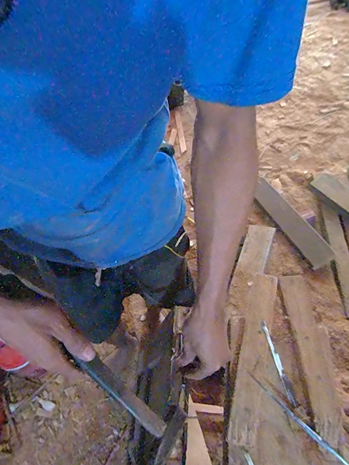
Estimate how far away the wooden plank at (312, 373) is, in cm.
38.5
